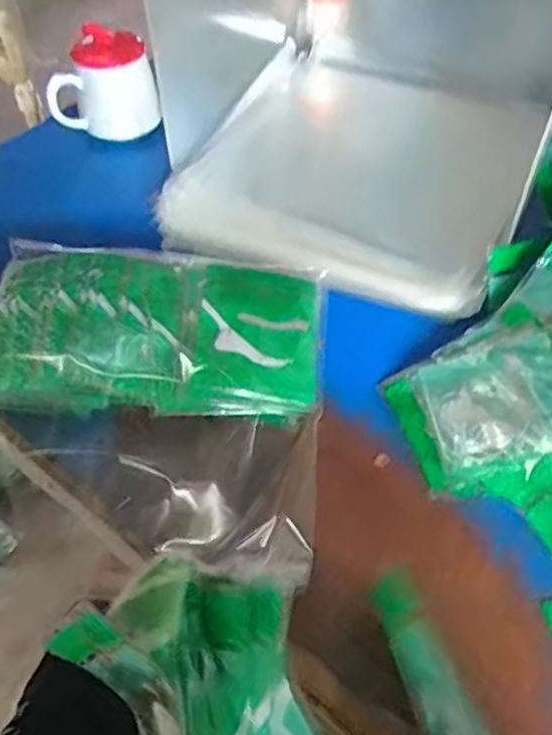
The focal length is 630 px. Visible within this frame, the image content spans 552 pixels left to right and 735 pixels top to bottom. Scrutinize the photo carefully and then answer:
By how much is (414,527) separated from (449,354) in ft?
0.50

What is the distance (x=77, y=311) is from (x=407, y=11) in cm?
51.0

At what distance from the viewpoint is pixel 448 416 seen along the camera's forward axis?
1.593 ft

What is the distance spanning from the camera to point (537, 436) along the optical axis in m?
0.46

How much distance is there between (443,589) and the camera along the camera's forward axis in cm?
42.0

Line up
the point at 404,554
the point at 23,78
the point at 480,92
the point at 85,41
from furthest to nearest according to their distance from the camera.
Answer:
the point at 23,78
the point at 480,92
the point at 85,41
the point at 404,554

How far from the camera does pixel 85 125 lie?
68.2cm

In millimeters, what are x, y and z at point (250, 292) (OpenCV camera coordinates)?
(-22, -65, 541)

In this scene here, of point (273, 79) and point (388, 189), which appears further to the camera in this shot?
point (388, 189)

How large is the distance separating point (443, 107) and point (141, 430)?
553mm

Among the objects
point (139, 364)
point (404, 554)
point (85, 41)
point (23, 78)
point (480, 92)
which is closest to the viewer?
point (404, 554)

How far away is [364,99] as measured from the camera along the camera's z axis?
808mm

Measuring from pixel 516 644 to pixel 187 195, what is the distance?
1.639 feet

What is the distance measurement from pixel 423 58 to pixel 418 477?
524mm

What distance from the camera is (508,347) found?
50.0 centimetres

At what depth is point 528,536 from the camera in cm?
43.5

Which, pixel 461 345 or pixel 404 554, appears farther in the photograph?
pixel 461 345

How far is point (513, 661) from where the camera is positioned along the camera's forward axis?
15.42 inches

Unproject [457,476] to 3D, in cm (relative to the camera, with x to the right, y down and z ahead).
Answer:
(13.3, 8.0, 46.0)

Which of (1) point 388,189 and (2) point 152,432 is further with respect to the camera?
(1) point 388,189

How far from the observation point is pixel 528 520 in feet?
1.45

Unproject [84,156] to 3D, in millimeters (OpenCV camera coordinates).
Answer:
(-221, -243, 726)

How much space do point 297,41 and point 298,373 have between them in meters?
0.48
